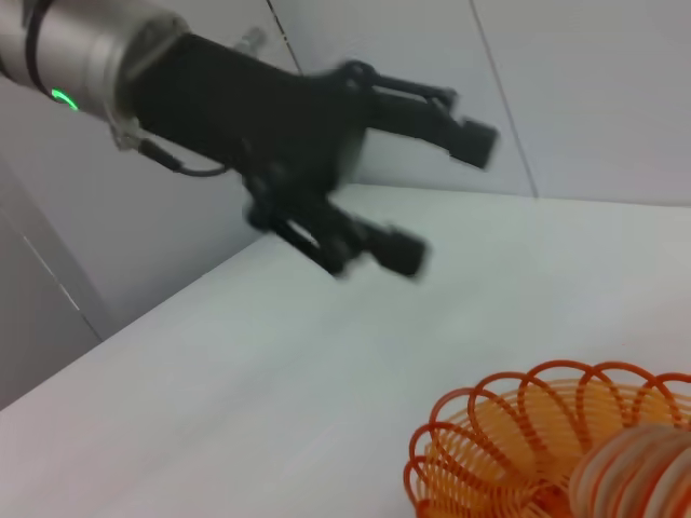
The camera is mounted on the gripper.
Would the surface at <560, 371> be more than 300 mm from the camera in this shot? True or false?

true

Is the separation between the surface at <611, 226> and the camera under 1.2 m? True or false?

true

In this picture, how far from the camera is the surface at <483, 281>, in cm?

55.2 cm

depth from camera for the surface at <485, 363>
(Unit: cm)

45.8 cm

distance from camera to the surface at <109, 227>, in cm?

84.8 cm

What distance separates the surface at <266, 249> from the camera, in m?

0.875 m

